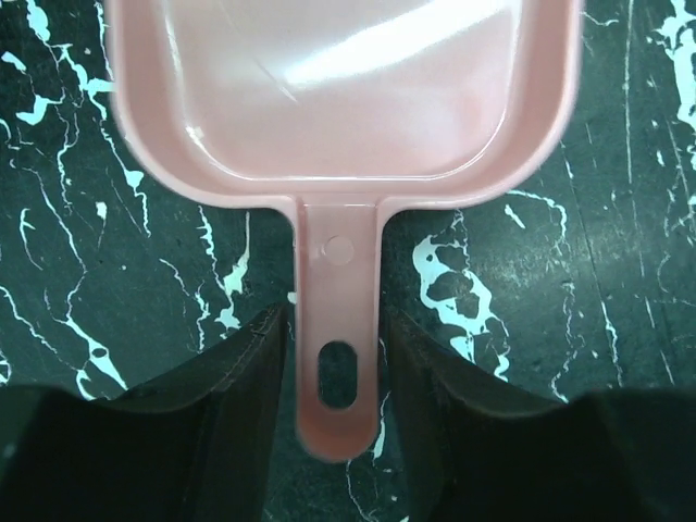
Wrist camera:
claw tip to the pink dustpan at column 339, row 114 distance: 7.3 centimeters
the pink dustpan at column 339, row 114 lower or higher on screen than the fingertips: higher
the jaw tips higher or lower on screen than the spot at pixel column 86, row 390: higher
